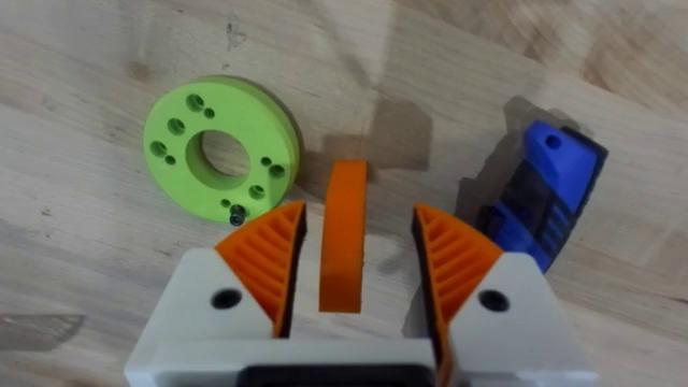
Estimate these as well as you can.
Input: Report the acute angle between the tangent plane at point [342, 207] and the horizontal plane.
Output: 75 deg
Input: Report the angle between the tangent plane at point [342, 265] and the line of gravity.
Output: 53 deg
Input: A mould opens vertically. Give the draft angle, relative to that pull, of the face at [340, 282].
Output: 76 deg
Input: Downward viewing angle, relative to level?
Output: 61 deg
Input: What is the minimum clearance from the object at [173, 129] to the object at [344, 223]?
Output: 2.1 cm
